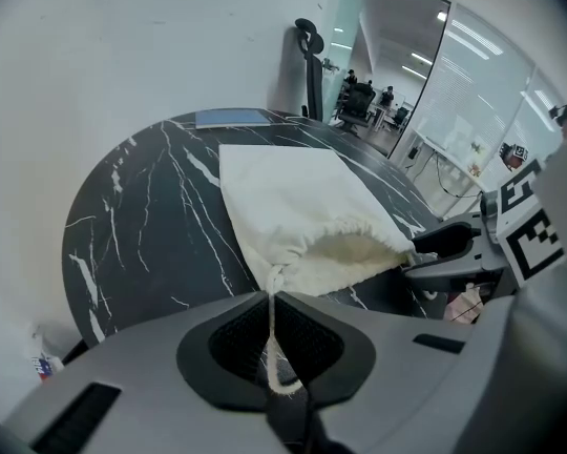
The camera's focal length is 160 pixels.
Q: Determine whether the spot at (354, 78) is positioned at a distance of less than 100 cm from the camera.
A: No.
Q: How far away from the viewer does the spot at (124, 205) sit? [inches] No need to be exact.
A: Around 6 in.
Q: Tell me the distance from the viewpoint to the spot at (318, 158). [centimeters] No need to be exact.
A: Around 29 cm.
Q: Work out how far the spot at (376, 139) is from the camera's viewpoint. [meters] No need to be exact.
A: Around 3.03 m.
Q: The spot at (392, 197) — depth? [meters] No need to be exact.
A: Around 0.31 m.
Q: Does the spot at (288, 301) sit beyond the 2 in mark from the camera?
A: Yes.
